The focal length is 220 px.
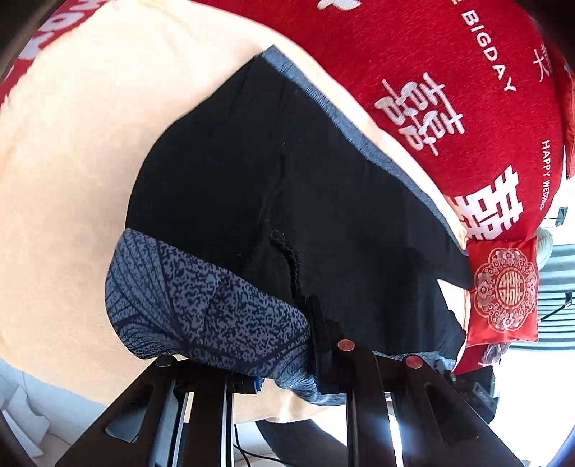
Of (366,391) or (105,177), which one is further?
(105,177)

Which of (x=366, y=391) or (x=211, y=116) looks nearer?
(x=366, y=391)

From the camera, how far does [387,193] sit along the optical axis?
0.315m

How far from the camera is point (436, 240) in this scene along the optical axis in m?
0.406

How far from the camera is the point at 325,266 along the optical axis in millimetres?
226

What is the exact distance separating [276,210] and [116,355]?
19.9 cm

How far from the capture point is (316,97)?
0.842 ft

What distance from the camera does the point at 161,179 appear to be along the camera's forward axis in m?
0.149

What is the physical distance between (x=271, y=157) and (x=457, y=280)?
600 mm

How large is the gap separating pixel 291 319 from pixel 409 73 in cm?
41.6

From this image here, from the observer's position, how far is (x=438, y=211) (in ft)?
1.474

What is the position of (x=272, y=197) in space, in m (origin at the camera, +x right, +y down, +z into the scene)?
(-0.013, -0.040, 0.190)

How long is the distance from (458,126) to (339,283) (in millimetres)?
402

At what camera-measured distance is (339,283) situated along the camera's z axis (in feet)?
0.768

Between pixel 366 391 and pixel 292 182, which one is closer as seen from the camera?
pixel 366 391

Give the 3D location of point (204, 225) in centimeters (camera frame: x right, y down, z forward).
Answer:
(-6.3, -1.3, 16.0)

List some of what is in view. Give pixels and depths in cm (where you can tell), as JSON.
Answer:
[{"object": "pants", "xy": [287, 187], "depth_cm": 20.3}, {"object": "red blanket", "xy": [431, 54]}, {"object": "cream sheet", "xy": [72, 143]}]

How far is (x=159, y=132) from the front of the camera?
155 millimetres
